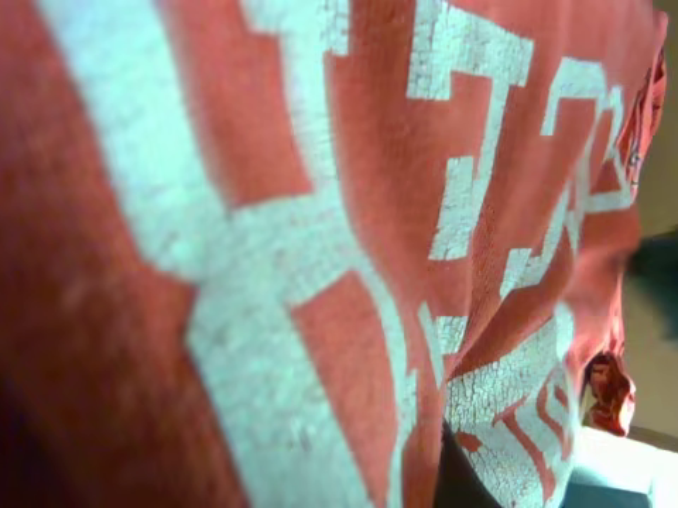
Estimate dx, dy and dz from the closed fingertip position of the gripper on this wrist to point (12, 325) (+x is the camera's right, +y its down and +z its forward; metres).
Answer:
(-0.046, -0.026, -0.038)

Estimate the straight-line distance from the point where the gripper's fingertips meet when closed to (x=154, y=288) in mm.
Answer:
55

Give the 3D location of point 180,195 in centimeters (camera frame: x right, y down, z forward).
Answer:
(-2.2, -0.8, 6.5)

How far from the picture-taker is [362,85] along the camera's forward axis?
9.2 cm

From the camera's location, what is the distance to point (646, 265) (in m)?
0.18

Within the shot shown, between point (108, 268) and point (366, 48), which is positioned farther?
point (366, 48)

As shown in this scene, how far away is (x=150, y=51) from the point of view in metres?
0.06

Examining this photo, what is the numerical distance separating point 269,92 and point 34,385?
5.3 centimetres

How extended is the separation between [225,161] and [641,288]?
7.85 inches

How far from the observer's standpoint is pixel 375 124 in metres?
0.10

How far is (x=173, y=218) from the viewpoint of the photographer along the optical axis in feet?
0.21

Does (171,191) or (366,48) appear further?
(366,48)

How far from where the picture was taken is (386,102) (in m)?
0.10

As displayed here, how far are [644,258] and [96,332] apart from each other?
20.6 centimetres

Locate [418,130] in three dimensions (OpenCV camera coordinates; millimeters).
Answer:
(18, -28, 103)

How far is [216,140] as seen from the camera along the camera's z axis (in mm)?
69

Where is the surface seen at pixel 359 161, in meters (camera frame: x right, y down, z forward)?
(0.004, -0.019, 0.093)

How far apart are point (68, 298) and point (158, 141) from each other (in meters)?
0.02

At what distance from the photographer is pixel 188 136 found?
66 mm

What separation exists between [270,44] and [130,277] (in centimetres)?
4.4

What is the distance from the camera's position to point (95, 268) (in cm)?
5.9
